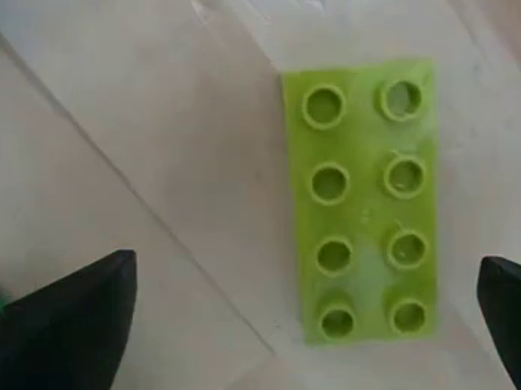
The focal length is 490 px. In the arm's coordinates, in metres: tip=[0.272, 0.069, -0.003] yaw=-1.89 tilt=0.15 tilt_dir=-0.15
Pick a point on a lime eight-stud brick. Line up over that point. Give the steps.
Lime eight-stud brick: pixel (362, 199)
Going straight down, the gripper lands at: (311, 272)
Offset right in the picture ≈ 0.010 m
Offset up in the picture ≈ 0.017 m
Picture right, in the arm's axes = (cos(yaw), sin(yaw)) = (cos(-1.89), sin(-1.89)) = (-0.314, -0.949)
Picture up, in the arm's axes = (-sin(yaw), cos(yaw)) = (0.949, -0.314)
Move = offset right · picture right + offset up · picture up = 0.010 · (-0.314, -0.949) + 0.017 · (0.949, -0.314) = (0.013, -0.015) m
Goal = tip + move = (0.272, 0.069) + (0.013, -0.015) = (0.285, 0.054) m
Distance to move = √(0.013² + (-0.015)²) = 0.01985 m
Lined up already (within 0.02 m)? 0.01985 < 0.02, so yes
